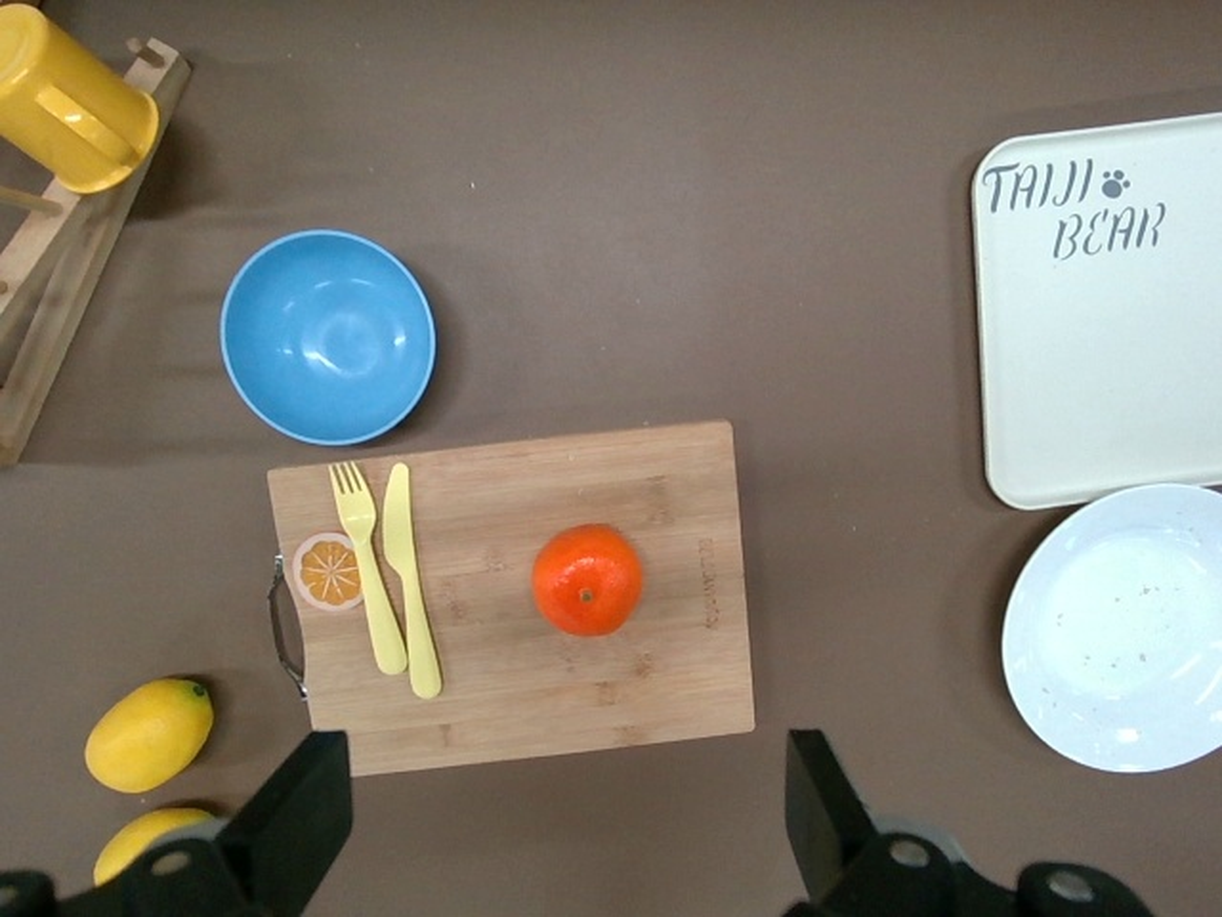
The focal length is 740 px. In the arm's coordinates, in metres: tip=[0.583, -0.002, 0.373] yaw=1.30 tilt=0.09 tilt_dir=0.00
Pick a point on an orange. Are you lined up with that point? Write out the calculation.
Orange: pixel (587, 577)
Spot straight below the gripper: (589, 464)
Offset right in the picture ≈ -0.003 m
Offset up in the picture ≈ -0.064 m
Picture right, in the arm's axes = (cos(yaw), sin(yaw)) = (cos(1.30), sin(1.30)) = (0.267, 0.964)
Picture up, in the arm's axes = (-sin(yaw), cos(yaw)) = (-0.964, 0.267)
Move = offset right · picture right + offset up · picture up = -0.003 · (0.267, 0.964) + (-0.064) · (-0.964, 0.267) = (0.061, -0.020) m
Goal = tip + move = (0.583, -0.002) + (0.061, -0.020) = (0.644, -0.022) m
Length of the move = √(0.061² + (-0.020)²) = 0.064 m
Lined up (within 0.02 m)? 0.064 ≥ 0.02, so no
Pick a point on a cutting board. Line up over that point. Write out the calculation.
Cutting board: pixel (531, 688)
Spot straight below the gripper: (589, 464)
Offset right in the picture ≈ -0.048 m
Offset up in the picture ≈ -0.166 m
Picture right, in the arm's axes = (cos(yaw), sin(yaw)) = (cos(1.30), sin(1.30)) = (0.267, 0.964)
Picture up, in the arm's axes = (-sin(yaw), cos(yaw)) = (-0.964, 0.267)
Move = offset right · picture right + offset up · picture up = -0.048 · (0.267, 0.964) + (-0.166) · (-0.964, 0.267) = (0.147, -0.091) m
Goal = tip + move = (0.583, -0.002) + (0.147, -0.091) = (0.730, -0.093) m
Length of the move = √(0.147² + (-0.091)²) = 0.173 m
Lined up before the move (within 0.02 m)? 0.173 ≥ 0.02, so no
